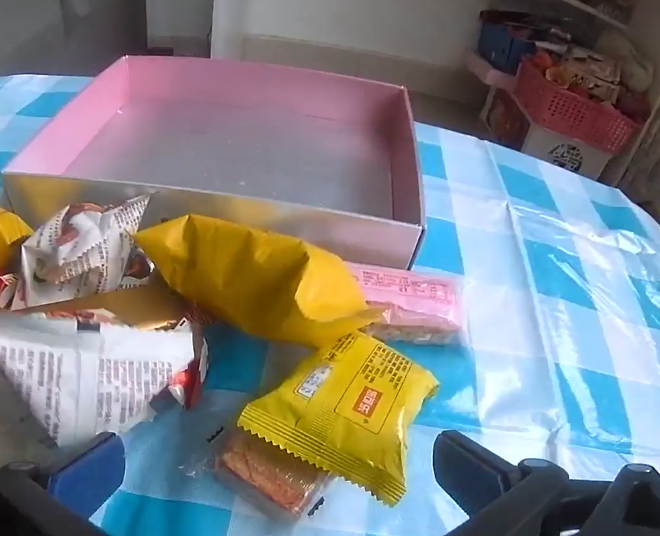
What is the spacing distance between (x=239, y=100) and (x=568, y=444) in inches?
14.34

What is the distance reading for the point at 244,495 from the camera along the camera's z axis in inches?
6.76

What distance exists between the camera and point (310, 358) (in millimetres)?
194

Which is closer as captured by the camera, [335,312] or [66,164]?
[335,312]

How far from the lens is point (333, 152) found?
0.371 m

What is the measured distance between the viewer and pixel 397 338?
0.247 m

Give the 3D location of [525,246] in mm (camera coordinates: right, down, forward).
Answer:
(146, -19, 336)

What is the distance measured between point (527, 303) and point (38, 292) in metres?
0.285

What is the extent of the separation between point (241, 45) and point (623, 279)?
3.659 feet

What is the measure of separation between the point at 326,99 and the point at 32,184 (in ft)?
0.822

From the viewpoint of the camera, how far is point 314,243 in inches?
10.09

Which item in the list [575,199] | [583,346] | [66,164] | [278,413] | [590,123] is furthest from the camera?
[590,123]

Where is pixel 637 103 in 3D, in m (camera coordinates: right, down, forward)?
(0.710, -0.394, 0.880)

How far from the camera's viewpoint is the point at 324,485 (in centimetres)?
17.0

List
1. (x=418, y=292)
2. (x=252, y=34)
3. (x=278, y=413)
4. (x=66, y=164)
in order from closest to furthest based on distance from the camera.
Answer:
(x=278, y=413) → (x=418, y=292) → (x=66, y=164) → (x=252, y=34)

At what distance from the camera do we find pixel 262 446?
0.172 m

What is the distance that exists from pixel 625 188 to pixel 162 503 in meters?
1.221

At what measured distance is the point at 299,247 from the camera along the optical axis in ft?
0.611

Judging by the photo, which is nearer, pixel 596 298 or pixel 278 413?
pixel 278 413

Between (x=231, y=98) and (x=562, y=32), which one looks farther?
(x=562, y=32)

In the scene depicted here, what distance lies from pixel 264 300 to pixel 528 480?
12.2 cm

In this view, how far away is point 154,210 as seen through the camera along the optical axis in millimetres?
246

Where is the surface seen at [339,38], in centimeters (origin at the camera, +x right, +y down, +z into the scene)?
(4.1, -64.5, 123.2)
